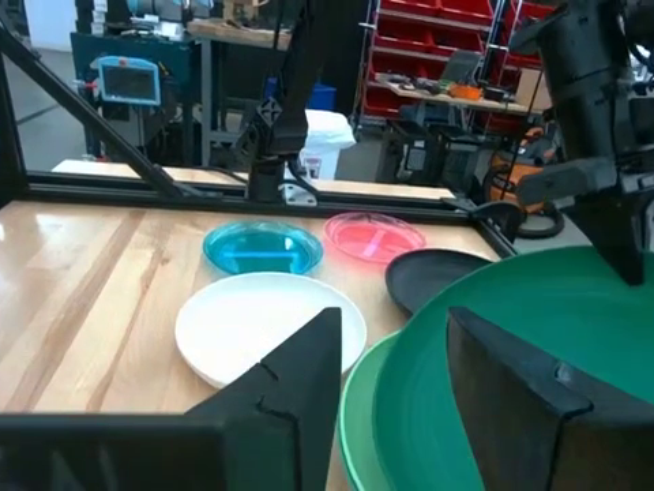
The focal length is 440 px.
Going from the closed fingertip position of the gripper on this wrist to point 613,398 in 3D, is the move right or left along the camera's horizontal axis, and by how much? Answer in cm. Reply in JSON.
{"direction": "right", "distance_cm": 2.4}

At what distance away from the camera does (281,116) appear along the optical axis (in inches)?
24.05

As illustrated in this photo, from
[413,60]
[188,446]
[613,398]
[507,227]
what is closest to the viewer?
[188,446]

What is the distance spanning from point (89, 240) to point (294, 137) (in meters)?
0.309

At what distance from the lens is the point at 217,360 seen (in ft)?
1.333

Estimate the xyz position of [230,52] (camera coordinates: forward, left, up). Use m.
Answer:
(3.060, 0.659, 1.330)

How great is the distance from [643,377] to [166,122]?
300.2 cm

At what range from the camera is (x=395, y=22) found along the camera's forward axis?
12.044 feet

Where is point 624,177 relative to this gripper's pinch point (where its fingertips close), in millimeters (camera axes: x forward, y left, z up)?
(178, -187, 65)

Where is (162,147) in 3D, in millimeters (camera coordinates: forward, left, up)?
(2968, 1086, 646)

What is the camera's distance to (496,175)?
10.261 feet

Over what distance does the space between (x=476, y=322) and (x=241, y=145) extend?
629 mm

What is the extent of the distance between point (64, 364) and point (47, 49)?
509.0 centimetres

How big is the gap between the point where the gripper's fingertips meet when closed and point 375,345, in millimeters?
281

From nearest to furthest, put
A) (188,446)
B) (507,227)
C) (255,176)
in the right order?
(188,446)
(255,176)
(507,227)

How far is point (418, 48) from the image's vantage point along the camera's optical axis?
362.4 cm

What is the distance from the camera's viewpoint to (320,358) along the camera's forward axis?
76mm

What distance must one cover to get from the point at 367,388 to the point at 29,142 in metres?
3.513

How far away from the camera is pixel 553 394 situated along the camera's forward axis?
6.1 centimetres

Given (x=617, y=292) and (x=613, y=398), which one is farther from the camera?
(x=617, y=292)

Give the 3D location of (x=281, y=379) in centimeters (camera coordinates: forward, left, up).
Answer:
(6.7, 0.7, -2.1)

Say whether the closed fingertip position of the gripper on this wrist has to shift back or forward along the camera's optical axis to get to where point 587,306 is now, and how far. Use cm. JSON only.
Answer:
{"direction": "forward", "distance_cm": 20.5}

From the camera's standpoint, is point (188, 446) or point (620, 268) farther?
point (620, 268)

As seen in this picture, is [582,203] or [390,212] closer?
[582,203]

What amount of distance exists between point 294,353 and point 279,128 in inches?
22.83

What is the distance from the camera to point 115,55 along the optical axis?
2.514 metres

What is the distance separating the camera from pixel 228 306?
479 millimetres
